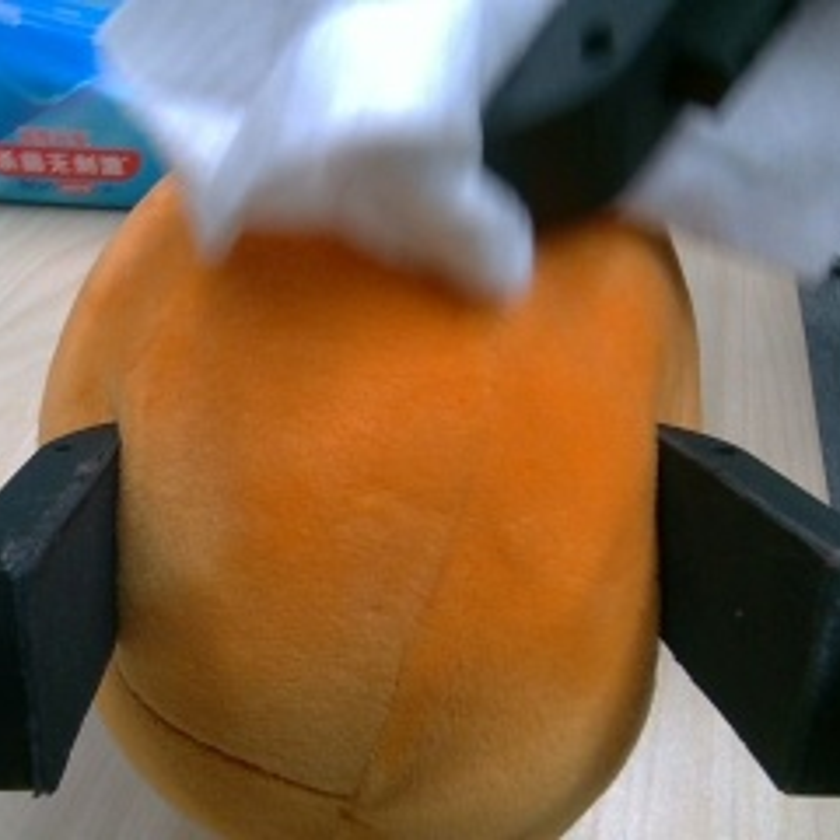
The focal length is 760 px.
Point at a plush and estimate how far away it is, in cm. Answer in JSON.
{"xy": [379, 673], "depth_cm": 7.3}
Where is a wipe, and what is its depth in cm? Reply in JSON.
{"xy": [306, 99], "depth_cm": 6.5}
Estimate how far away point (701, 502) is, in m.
0.084
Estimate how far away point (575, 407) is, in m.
0.077
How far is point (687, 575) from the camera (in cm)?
8.6
